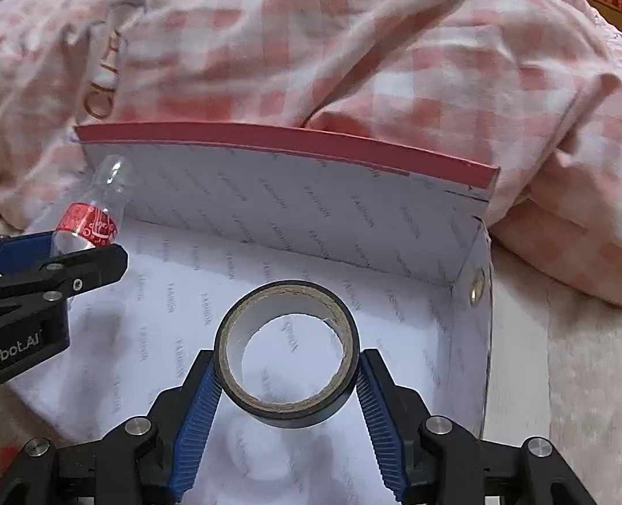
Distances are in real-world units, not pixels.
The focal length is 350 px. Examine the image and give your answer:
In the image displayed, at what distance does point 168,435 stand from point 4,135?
1.089 feet

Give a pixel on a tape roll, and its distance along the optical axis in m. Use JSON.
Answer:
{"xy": [287, 361], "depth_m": 0.179}

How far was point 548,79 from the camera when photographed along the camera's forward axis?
15.6 cm

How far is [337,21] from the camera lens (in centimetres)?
17.9

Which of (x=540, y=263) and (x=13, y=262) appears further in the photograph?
(x=540, y=263)

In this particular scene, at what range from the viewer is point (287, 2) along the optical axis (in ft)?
0.59

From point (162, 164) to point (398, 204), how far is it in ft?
0.49

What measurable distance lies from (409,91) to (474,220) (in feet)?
0.24

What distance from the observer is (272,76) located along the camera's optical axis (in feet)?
0.64

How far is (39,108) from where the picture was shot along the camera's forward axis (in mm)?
226

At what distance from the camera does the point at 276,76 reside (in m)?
0.19

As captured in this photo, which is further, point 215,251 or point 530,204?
point 215,251

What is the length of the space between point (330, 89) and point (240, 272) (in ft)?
0.41

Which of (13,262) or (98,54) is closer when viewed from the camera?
(13,262)

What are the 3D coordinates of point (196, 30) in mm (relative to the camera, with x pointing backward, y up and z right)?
(-192, 148, -73)

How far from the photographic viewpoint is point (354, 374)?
10.1 centimetres

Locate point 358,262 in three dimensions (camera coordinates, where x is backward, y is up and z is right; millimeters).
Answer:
(-222, -6, 30)

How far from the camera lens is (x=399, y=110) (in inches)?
6.60
